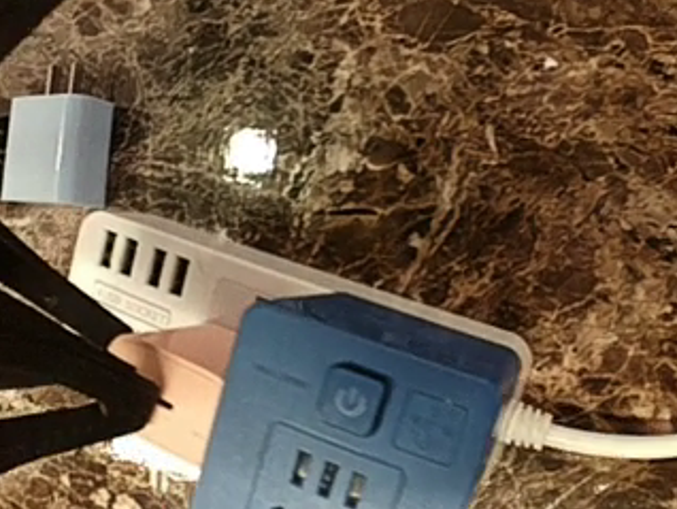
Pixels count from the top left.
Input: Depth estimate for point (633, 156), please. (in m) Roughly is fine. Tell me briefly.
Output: Around 0.21 m.
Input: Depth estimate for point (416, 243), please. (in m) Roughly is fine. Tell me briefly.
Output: Around 0.24 m.
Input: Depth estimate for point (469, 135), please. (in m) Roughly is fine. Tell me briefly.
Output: Around 0.23 m.
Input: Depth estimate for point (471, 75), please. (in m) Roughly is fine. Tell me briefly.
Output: Around 0.23 m.
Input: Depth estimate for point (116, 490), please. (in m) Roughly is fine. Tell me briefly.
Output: Around 0.28 m.
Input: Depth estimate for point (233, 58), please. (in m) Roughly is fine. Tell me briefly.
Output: Around 0.26 m.
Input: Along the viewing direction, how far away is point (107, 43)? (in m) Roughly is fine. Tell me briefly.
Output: Somewhere near 0.29 m.
